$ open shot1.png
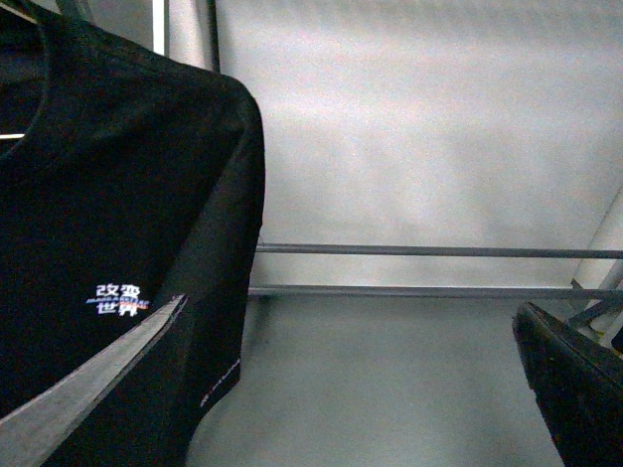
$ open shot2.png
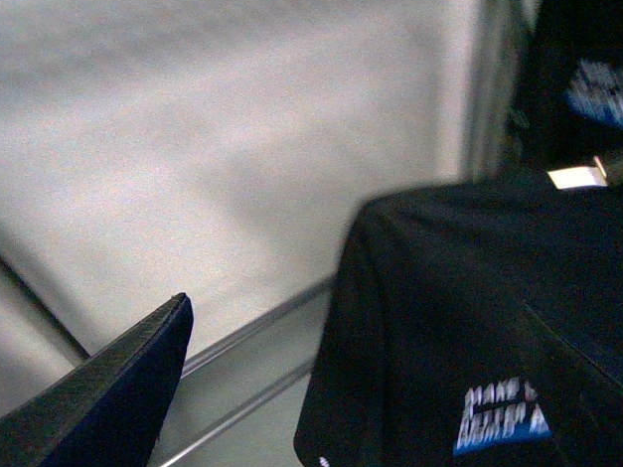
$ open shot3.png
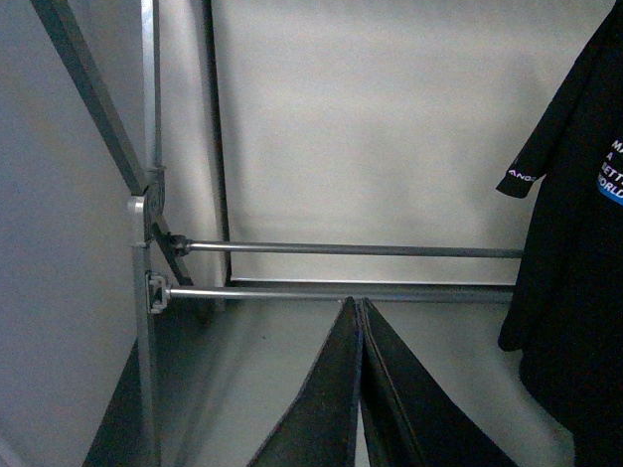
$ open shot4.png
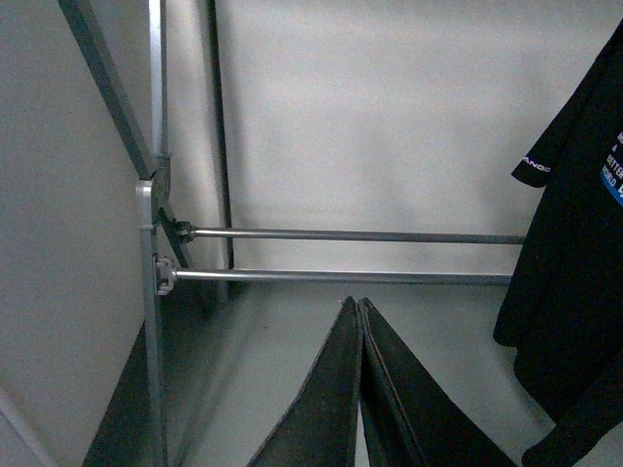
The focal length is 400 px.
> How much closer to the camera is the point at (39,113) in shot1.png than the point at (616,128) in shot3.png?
446 mm
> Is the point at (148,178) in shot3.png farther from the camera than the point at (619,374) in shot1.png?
Yes
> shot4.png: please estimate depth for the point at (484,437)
60 mm
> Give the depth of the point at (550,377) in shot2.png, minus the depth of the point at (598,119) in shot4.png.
-594 mm
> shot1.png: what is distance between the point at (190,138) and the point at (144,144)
34 mm
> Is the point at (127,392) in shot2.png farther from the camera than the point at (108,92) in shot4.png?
No
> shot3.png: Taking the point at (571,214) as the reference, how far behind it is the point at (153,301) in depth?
126 mm
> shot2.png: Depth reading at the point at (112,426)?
69 mm
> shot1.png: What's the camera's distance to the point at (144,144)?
285 mm
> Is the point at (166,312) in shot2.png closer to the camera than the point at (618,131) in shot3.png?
Yes
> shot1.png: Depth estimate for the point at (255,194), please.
345 mm
